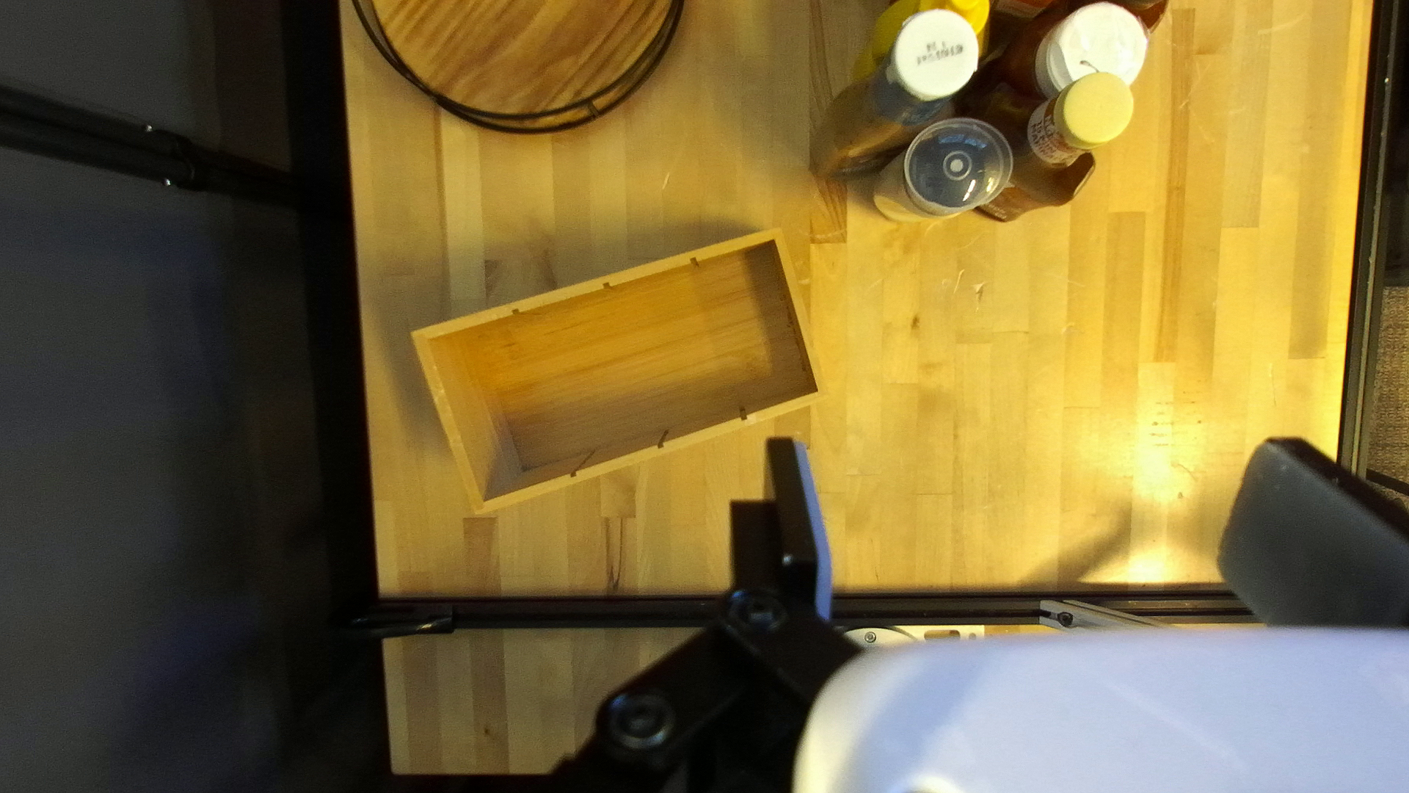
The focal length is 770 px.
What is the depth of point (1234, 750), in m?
0.067
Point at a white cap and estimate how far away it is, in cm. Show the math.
Position in the image: (936, 42)
Edges: (893, 64), (977, 43)
Size in the image = √((977 - 893)² + (64 - 43)²) = 87 px
Actual size ≈ 4.1 cm
Distance from the camera = focal length × actual size / size in the image = 770 × 4.1 / 87 = 36.3 cm
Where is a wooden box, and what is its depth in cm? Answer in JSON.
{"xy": [619, 367], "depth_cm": 60.2}
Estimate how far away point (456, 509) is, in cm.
62.9
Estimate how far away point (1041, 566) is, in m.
0.619
